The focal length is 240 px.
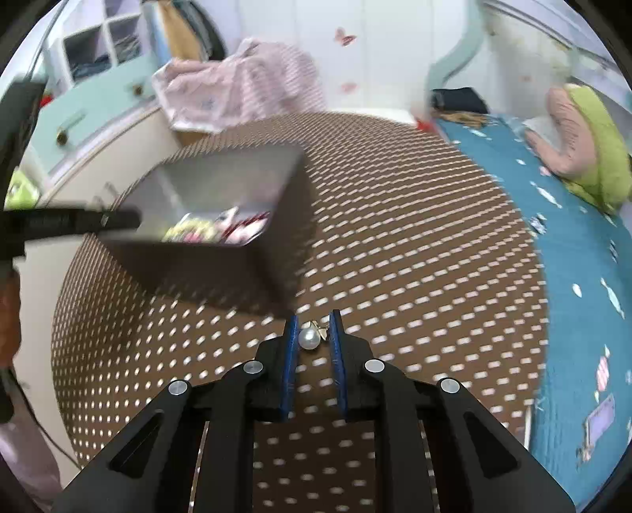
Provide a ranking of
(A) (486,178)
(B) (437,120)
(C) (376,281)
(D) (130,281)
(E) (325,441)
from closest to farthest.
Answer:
1. (E) (325,441)
2. (C) (376,281)
3. (D) (130,281)
4. (A) (486,178)
5. (B) (437,120)

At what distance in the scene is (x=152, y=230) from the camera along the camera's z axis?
0.613 feet

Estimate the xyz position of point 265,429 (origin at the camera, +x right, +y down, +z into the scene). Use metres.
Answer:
(-0.024, 0.088, 0.105)

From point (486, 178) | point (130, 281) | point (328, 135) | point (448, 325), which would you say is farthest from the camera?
point (328, 135)

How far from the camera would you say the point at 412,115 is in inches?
50.97

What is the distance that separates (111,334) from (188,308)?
0.088m

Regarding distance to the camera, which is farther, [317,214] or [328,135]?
[328,135]

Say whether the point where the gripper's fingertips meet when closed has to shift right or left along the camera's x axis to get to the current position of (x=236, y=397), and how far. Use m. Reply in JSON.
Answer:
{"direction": "left", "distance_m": 0.023}

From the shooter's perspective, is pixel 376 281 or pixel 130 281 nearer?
pixel 376 281

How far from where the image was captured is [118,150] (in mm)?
636

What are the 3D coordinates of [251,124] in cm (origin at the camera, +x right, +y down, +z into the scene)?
(-11.3, -25.9, 39.6)

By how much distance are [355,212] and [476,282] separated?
11.1 centimetres

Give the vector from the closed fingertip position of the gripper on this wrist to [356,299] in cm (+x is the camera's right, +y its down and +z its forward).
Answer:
(2.7, -1.4, 1.9)

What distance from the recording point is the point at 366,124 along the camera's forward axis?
1.073 feet

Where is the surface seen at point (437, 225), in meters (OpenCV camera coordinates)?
(0.102, -0.031, 0.179)

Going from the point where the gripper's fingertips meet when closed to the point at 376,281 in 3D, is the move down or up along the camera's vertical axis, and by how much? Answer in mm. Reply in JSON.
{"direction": "up", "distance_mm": 24}

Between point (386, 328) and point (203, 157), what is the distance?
0.592 ft

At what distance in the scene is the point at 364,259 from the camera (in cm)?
16.8

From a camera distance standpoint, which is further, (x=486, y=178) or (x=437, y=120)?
(x=437, y=120)

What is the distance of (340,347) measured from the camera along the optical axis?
9.1 cm

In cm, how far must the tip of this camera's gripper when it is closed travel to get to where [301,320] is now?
1.7

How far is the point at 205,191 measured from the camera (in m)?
0.196

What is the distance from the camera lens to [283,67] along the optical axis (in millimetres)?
868

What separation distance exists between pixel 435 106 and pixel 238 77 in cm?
105.3

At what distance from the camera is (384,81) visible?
116.2 centimetres

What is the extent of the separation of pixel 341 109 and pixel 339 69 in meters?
0.280

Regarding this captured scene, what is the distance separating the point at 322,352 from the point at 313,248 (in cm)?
7.9
